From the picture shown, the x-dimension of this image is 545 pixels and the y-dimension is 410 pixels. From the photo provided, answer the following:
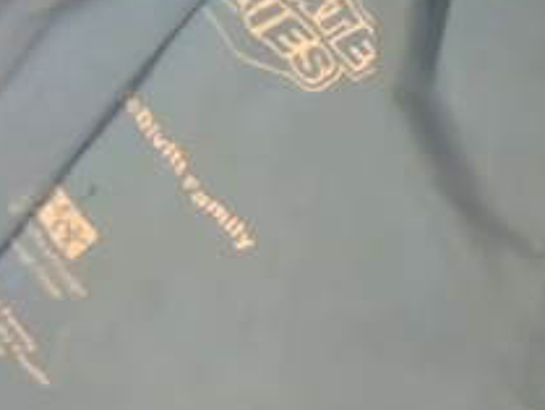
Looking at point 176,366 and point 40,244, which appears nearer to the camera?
point 176,366

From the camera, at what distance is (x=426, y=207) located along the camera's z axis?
0.26 meters

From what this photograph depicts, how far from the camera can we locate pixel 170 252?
0.32 metres

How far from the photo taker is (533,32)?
235 millimetres

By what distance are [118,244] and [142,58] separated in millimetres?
69

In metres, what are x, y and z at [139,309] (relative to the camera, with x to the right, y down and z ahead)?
(-0.048, 0.040, 0.337)

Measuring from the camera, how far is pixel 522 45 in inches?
9.34

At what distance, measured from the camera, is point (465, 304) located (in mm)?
258

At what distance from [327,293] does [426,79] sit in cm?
8.0

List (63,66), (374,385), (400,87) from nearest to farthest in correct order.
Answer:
(400,87)
(374,385)
(63,66)

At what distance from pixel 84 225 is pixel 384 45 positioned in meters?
0.14

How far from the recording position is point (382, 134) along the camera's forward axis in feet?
0.88

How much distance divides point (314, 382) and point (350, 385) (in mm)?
15

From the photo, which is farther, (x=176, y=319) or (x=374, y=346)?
(x=176, y=319)

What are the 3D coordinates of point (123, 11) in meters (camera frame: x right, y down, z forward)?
(-0.047, -0.065, 0.317)

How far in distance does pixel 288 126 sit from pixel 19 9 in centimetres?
11.7

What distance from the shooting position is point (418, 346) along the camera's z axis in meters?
0.27

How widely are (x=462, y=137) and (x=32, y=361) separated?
0.21m

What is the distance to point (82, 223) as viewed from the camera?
34.5 cm

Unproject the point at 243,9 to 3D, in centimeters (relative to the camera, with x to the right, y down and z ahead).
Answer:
(-0.7, -6.2, 28.9)

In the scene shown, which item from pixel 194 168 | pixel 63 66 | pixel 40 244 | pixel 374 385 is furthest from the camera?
pixel 40 244

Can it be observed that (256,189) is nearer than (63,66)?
Yes

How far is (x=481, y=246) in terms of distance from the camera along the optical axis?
253 millimetres
